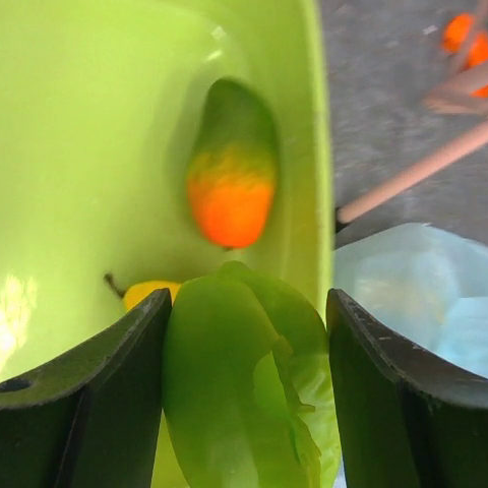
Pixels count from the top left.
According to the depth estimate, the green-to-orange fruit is 29 centimeters from the camera.
